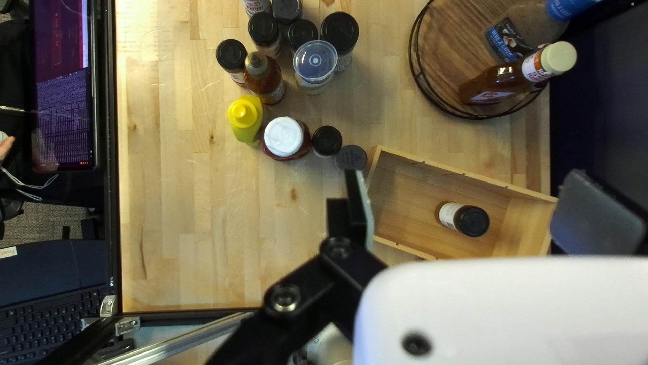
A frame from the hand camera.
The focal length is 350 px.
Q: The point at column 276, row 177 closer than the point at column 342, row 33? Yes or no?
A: no
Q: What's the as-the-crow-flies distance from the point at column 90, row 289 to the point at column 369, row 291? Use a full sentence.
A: Going straight from the point at column 90, row 289 to the point at column 369, row 291 covers 913 millimetres.
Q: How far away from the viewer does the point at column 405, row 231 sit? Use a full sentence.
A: In this image, the depth of the point at column 405, row 231 is roughly 623 millimetres.
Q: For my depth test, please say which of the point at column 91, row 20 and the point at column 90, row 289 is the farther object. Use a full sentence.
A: Of the two, the point at column 91, row 20 and the point at column 90, row 289, the farther is the point at column 90, row 289.
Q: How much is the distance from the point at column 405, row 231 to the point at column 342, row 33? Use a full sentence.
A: The actual distance between the point at column 405, row 231 and the point at column 342, row 33 is close to 344 millimetres.
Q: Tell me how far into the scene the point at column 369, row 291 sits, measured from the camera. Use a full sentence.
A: The distance between the lens and the point at column 369, row 291 is 88 millimetres.
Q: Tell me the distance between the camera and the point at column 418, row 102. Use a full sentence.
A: The point at column 418, row 102 has a depth from the camera of 628 millimetres.
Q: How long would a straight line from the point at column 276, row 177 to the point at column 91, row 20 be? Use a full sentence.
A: The distance separating the point at column 276, row 177 and the point at column 91, row 20 is roughly 412 millimetres.
